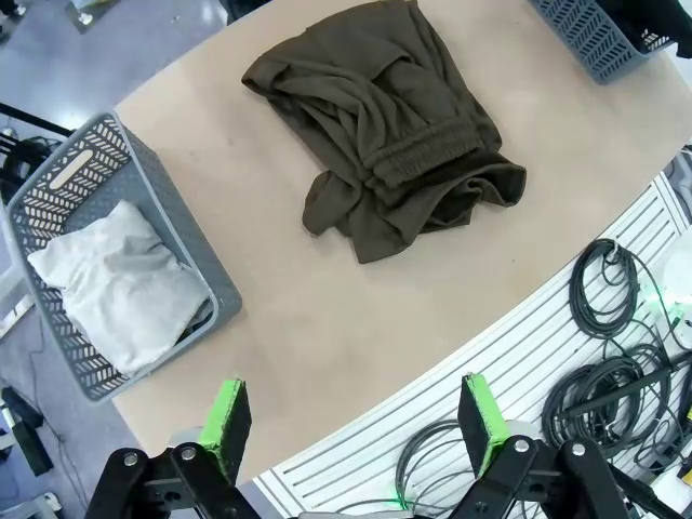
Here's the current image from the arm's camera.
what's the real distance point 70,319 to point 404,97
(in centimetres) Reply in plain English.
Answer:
I get 49.8 centimeters.
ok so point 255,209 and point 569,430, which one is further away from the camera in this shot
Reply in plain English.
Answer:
Point 569,430 lies farther out.
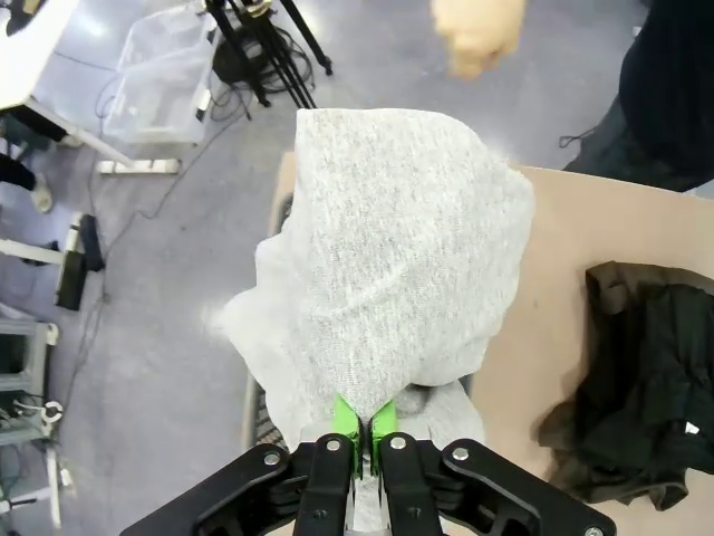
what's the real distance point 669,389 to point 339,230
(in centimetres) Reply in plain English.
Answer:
I get 43.0 centimeters.
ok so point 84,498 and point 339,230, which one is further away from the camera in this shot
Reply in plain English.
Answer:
Point 84,498 lies farther out.
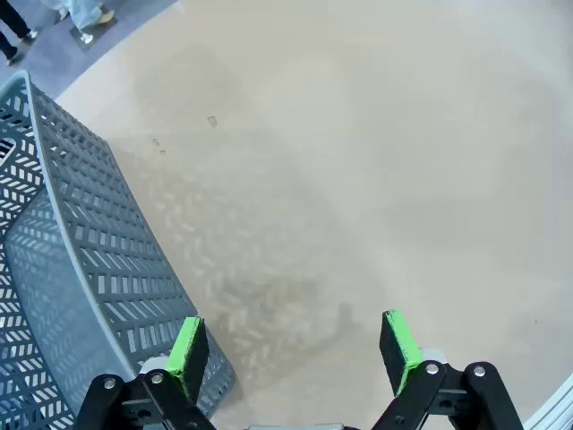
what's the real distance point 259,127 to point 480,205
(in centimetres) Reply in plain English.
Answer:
I get 20.1 centimeters.
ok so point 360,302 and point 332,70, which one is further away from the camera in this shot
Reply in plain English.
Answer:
Point 332,70 lies farther out.
